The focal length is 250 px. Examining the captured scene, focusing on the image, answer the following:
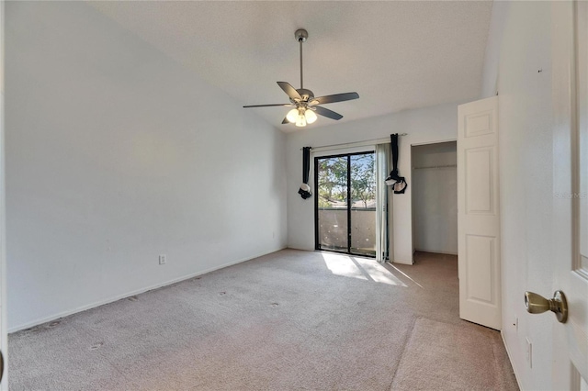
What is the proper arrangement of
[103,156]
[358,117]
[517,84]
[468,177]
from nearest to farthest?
[517,84]
[468,177]
[103,156]
[358,117]

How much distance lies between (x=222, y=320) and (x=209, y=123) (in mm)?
3020

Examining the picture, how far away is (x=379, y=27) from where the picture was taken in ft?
8.68

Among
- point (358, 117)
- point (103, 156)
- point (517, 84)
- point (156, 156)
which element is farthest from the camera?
point (358, 117)

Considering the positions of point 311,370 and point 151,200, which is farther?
point 151,200

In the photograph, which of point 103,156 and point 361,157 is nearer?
point 103,156

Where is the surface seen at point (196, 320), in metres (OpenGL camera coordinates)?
(-0.97, -1.25, -2.46)

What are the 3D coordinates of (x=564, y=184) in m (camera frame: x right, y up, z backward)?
(0.58, 0.02, -0.53)

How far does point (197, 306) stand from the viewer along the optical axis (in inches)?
109

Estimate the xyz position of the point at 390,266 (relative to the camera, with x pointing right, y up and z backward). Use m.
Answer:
(1.65, -1.22, -4.25)

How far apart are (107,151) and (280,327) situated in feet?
9.14

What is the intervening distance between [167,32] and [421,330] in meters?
4.33

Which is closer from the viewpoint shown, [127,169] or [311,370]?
[311,370]

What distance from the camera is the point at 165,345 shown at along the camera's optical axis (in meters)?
2.05

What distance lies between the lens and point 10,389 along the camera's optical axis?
5.27ft

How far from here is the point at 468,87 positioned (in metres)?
3.56

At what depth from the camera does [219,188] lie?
428 cm

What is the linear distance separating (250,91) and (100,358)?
153 inches

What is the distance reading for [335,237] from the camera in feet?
17.7

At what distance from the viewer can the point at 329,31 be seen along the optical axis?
277 cm

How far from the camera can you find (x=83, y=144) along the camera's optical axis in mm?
2730

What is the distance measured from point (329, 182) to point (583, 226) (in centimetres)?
501

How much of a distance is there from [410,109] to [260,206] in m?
3.34
